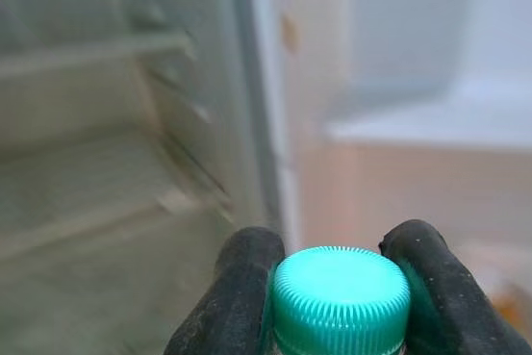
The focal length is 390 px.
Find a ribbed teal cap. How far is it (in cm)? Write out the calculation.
Position in the image: (341, 297)
Opposite edges: (274, 312), (408, 312)
Span in the image = 408 − 274 = 134 px
True span ≈ 2.6 cm
Depth = focal length × true span / span in the image = 390 × 2.6 / 134 = 7.6 cm
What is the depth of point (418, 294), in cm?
7.5
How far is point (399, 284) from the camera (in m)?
0.078
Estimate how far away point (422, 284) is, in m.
0.075
